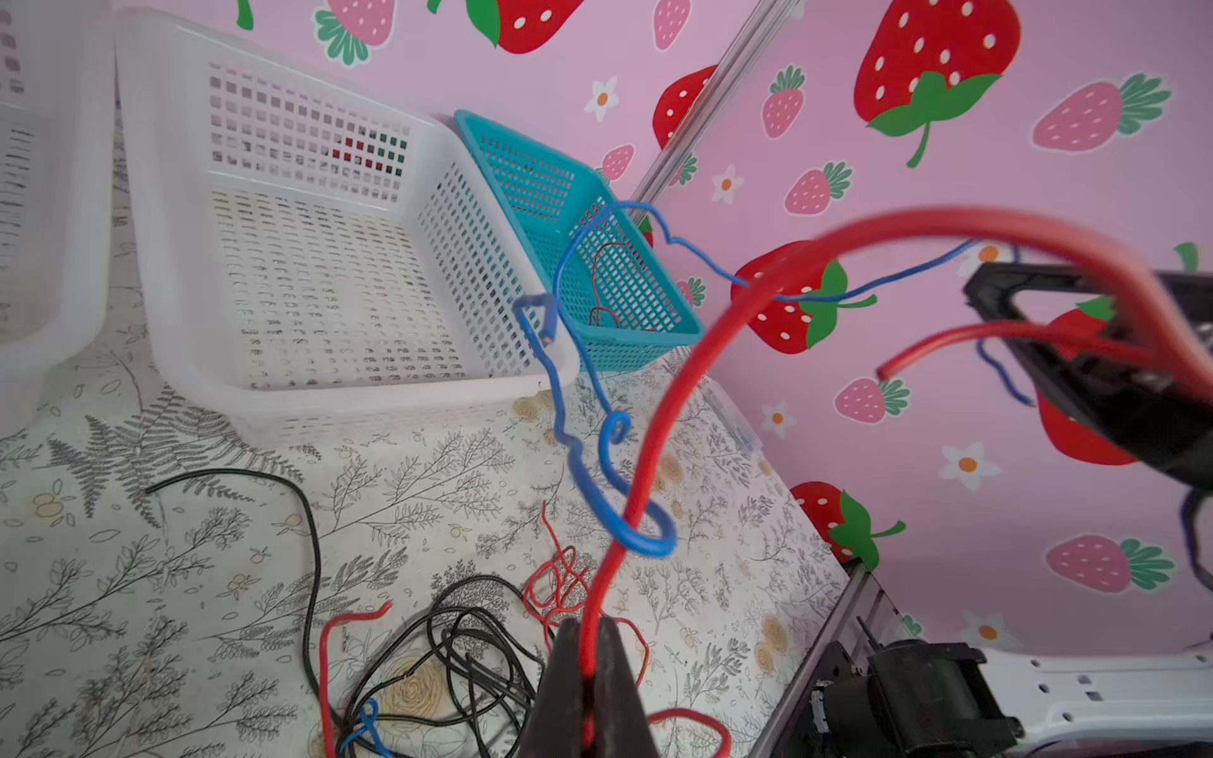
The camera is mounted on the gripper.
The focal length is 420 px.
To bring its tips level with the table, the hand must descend 0.23 m.
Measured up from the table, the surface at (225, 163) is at 0.02 m.
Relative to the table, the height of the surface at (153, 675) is 0.00 m.
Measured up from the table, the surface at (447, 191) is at 0.07 m.
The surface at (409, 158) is 0.06 m above the table.
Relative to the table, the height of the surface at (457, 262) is 0.04 m.
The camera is 0.32 m above the table.
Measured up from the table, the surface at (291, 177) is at 0.02 m.
